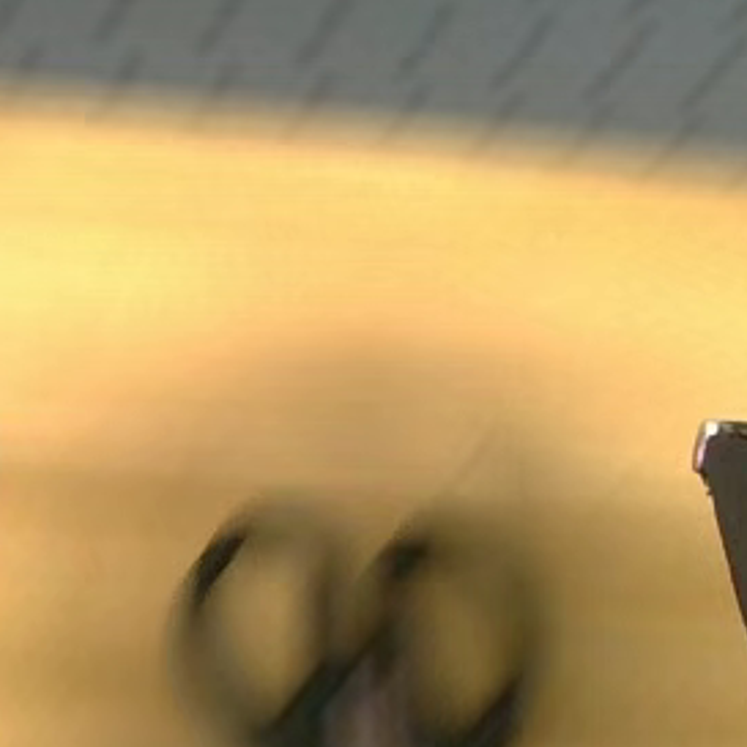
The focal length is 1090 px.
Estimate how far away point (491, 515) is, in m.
0.224
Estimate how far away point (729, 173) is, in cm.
30.1
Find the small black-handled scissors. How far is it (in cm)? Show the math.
Location: (365, 617)
Endpoints: (183, 632), (533, 672)
Span in pixels = √((533 - 183)² + (672 - 632)²) = 352 px
Physical span ≈ 6.6 cm
Distance = focal length × physical span / span in pixels = 1090 × 6.6 / 352 = 20.4 cm
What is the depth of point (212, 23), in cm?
30.3
